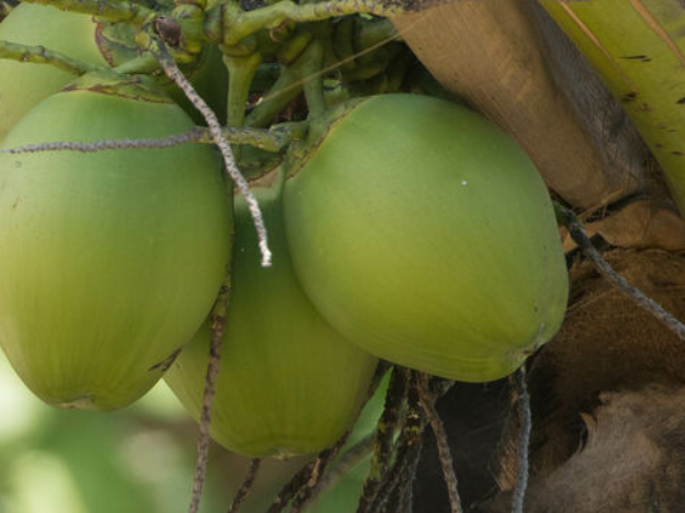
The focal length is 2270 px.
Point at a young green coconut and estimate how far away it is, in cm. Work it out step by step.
Position in the image: (97, 243)
Edge pixels: (75, 405), (122, 79)
Size in the image = √((122 − 75)² + (405 − 79)²) = 329 px
Actual size ≈ 17.0 cm
Depth = focal length × actual size / size in the image = 2270 × 17.0 / 329 = 117.3 cm
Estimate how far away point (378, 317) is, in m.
1.189
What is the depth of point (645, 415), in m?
1.411
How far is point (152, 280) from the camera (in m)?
1.163
